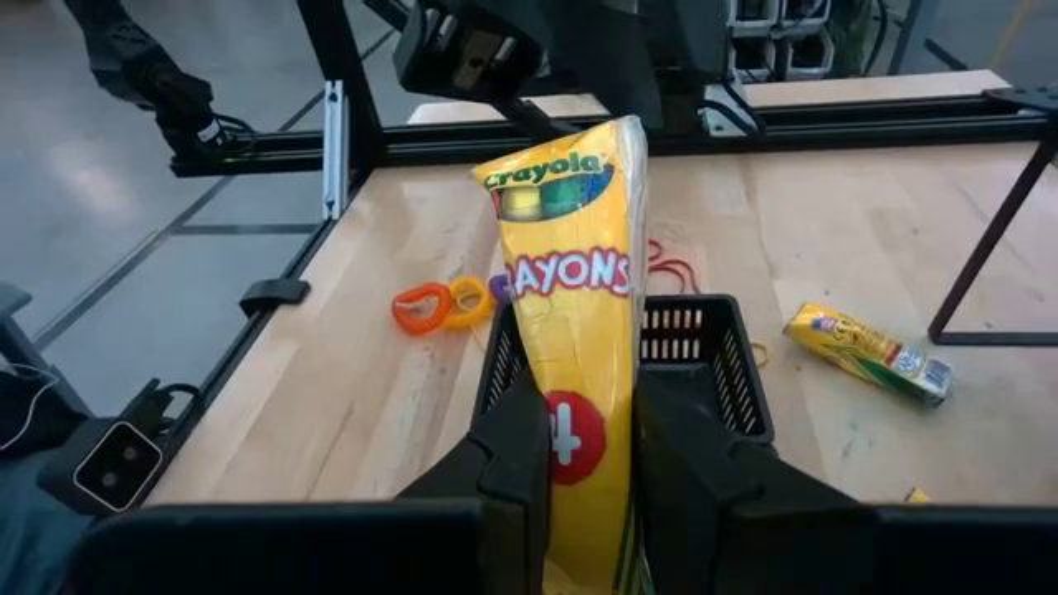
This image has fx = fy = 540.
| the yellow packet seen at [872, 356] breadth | 3.0 centimetres |
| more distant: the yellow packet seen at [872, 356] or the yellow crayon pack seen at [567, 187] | The yellow packet |
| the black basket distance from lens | 36.4 centimetres |
